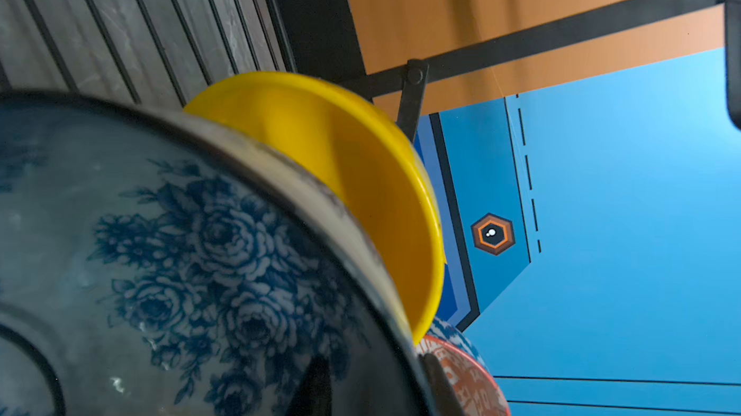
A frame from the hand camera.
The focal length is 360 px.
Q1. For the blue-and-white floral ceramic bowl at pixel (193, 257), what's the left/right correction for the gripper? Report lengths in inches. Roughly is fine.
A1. 2 in to the left

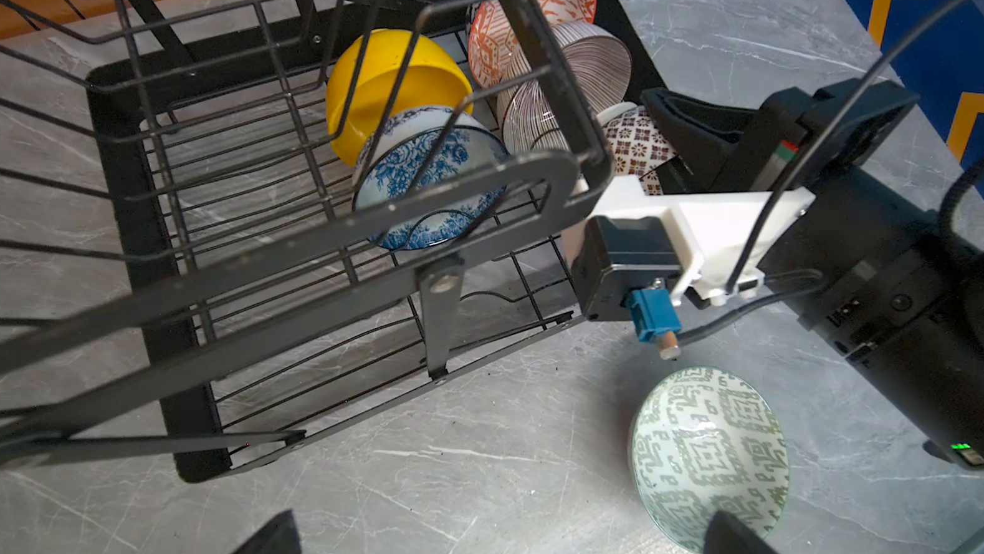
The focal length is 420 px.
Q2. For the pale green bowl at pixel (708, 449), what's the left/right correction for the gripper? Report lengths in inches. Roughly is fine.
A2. 7 in to the right

